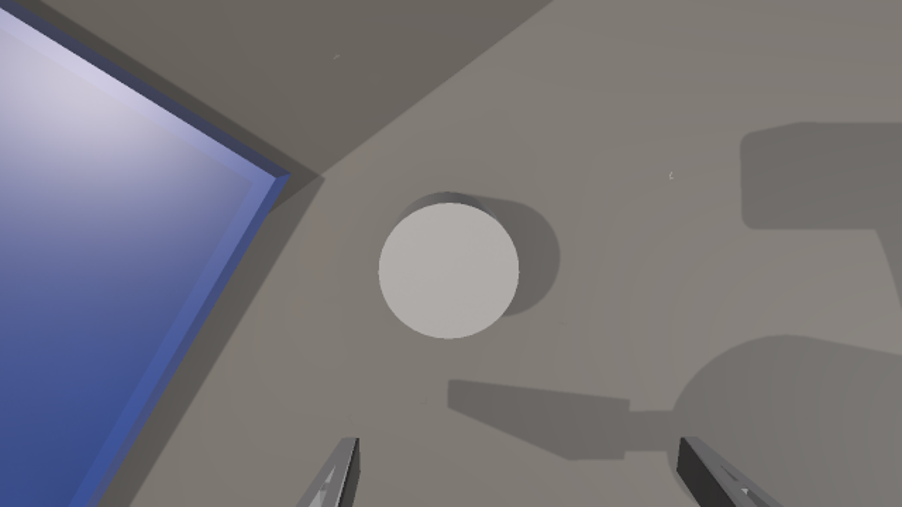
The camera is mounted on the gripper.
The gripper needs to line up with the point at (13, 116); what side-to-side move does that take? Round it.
My estimate is 6 inches to the left.

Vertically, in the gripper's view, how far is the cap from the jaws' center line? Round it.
2 inches up.

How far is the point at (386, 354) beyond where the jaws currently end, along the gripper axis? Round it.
2 inches ahead.

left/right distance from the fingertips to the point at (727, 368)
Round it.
That's 3 inches to the right.

